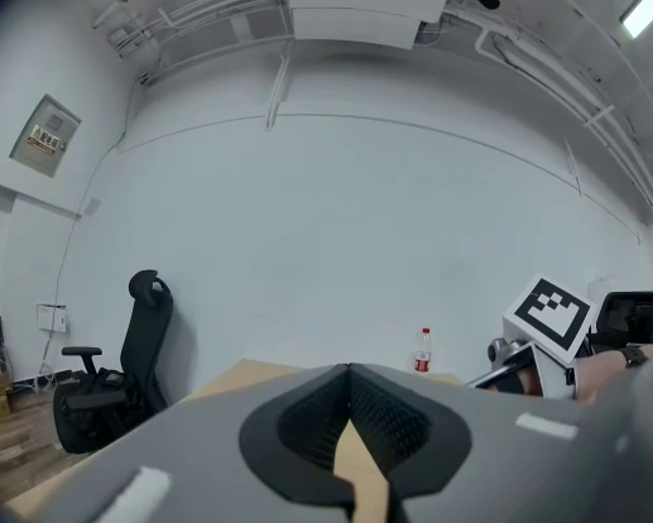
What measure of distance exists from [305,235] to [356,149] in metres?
0.562

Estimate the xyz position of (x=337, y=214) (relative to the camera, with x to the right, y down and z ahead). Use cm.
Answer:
(5.2, -22.8, 90.5)

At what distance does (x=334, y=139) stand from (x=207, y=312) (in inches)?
44.80

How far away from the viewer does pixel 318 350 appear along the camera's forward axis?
806 mm

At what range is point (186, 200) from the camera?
100.0 centimetres

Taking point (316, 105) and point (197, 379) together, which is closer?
point (197, 379)

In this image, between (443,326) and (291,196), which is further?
(291,196)

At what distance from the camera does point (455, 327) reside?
0.766 m

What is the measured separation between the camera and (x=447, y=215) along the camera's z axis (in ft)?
2.834

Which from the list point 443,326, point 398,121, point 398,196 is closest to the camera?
point 443,326

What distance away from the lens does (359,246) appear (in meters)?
0.870

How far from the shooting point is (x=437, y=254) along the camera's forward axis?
2.737 feet

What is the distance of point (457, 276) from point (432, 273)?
0.143 meters

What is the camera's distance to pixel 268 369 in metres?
0.746

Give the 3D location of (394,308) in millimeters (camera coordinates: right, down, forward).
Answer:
(306, 215, 809)

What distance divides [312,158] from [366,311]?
83.6 centimetres

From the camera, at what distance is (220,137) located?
1.065m

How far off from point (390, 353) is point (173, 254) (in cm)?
125.4

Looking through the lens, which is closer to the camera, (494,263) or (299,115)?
(494,263)

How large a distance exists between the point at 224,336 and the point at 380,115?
1.526m

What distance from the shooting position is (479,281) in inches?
31.20

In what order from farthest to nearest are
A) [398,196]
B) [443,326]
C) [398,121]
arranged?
[398,121]
[398,196]
[443,326]

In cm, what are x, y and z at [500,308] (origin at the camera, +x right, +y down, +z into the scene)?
(92.2, 24.5, 75.4)
